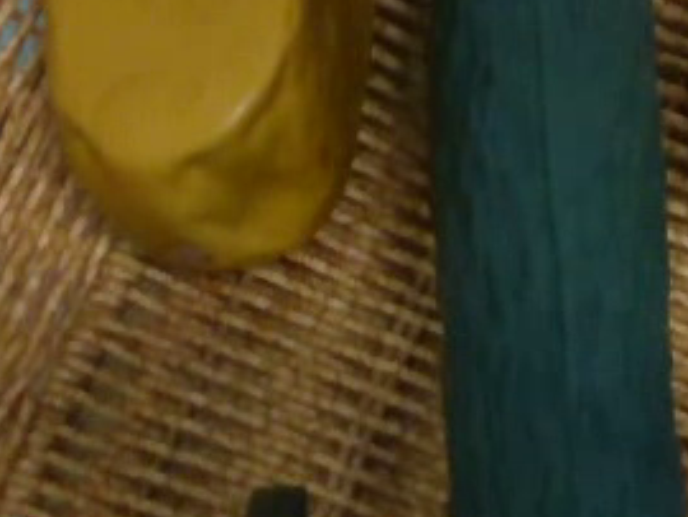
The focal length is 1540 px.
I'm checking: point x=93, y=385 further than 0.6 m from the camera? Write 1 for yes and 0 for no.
0
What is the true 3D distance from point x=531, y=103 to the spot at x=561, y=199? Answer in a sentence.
The real-world distance between point x=531, y=103 and the spot at x=561, y=199 is approximately 0.017 m.
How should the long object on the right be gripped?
Across its narrow width, from its sides
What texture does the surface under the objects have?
It has a ridged, woven texture like wicker.
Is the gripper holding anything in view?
Nothing that can be seen
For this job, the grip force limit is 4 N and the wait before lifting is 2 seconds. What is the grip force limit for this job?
The grip force limit is 4 N.
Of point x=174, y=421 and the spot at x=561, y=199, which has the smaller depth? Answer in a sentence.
In this photo, of point x=174, y=421 and the spot at x=561, y=199, the one closer to the camera is the spot at x=561, y=199.
